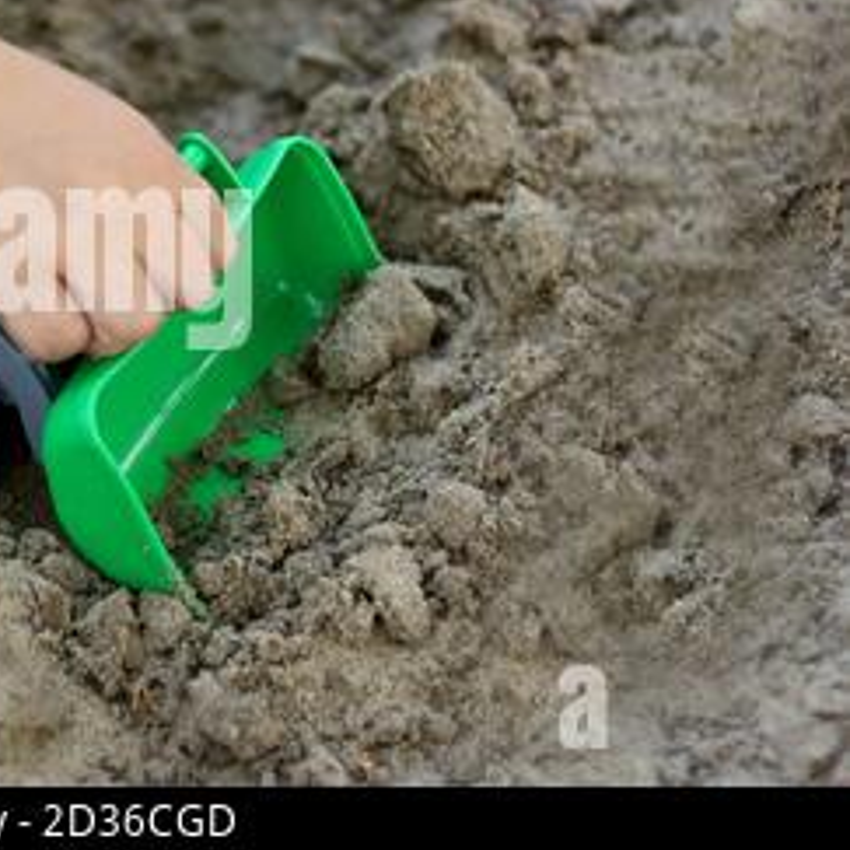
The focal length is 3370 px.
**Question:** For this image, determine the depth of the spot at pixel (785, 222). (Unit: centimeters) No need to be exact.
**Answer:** 80 centimeters

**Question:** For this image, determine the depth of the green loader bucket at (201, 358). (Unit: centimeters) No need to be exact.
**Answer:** 78 centimeters

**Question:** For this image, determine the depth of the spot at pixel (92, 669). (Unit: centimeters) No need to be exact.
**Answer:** 74 centimeters

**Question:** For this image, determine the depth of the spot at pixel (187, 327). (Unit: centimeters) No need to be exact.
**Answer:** 77 centimeters

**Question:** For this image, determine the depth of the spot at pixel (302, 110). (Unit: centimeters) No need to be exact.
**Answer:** 89 centimeters

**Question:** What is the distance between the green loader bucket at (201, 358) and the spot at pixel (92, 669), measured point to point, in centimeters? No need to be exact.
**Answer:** 8 centimeters

